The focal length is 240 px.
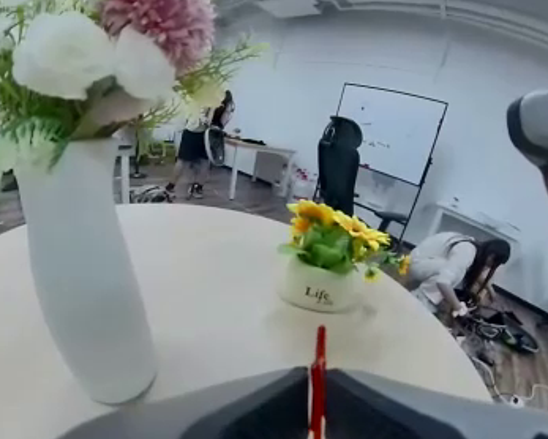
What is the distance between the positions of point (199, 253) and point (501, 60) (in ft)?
11.145

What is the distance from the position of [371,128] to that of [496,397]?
8.444 feet

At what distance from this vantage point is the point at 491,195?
1.928 meters

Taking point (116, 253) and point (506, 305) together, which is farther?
point (506, 305)

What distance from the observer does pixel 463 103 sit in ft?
6.700

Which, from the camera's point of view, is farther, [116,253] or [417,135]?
[417,135]

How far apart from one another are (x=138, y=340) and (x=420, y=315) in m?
0.456

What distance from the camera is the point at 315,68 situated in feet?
10.496

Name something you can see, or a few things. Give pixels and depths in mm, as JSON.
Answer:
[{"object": "whiteboard", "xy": [392, 131], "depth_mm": 2222}, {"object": "pale cup", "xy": [318, 292], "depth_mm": 345}]

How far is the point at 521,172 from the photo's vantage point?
5.562ft

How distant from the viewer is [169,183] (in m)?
2.766

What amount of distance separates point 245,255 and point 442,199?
265.9 centimetres

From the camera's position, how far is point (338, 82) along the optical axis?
299.2 cm

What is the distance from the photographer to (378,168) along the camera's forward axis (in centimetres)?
236.4

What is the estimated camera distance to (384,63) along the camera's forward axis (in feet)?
8.422

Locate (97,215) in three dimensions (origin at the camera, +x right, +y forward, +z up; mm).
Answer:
(-126, 156, 6)

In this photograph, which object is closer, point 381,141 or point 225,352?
point 225,352

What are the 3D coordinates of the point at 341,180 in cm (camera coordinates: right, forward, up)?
(36.6, 126.9, 21.9)
